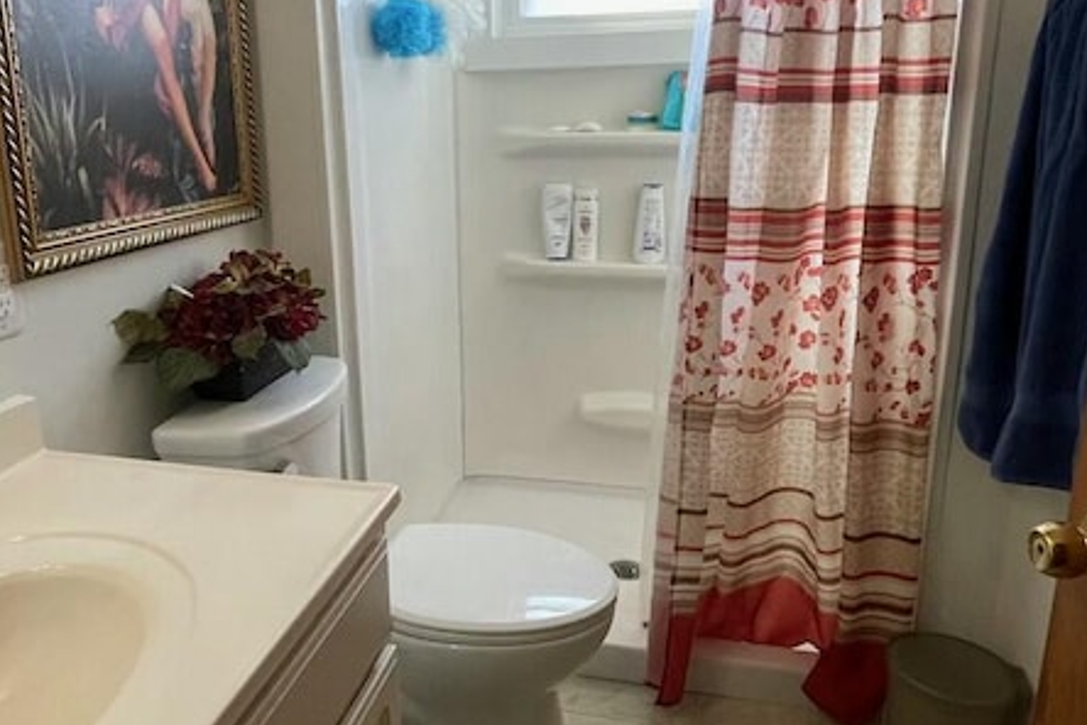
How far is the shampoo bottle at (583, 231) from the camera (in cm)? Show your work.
Edge pixels: (586, 189), (584, 264)
Real span: about 22.1 cm
Span in pixels = sqrt((586 - 584)^2 + (264 - 189)^2) = 75 px
Focal length: about 850 px
Depth = focal length * real span / span in pixels = 850 * 22.1 / 75 = 250.5 cm
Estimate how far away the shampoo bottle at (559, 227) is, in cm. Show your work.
Edge pixels: (558, 183), (554, 262)
Real span: about 23.2 cm
Span in pixels = sqrt((558 - 554)^2 + (262 - 183)^2) = 79 px
Depth = focal length * real span / span in pixels = 850 * 23.2 / 79 = 249.6 cm
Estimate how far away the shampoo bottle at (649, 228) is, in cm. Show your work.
Edge pixels: (650, 182), (649, 265)
Real span: about 23.7 cm
Span in pixels = sqrt((650 - 649)^2 + (265 - 182)^2) = 83 px
Depth = focal length * real span / span in pixels = 850 * 23.7 / 83 = 242.7 cm
